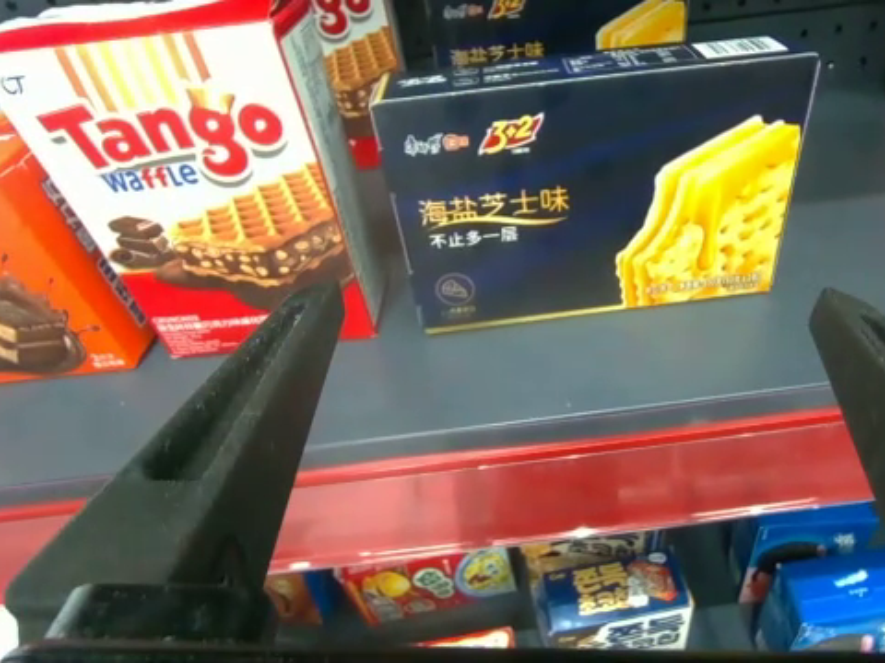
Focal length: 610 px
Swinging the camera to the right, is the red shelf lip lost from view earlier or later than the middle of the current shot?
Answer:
later
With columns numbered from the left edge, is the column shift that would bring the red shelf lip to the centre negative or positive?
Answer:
negative
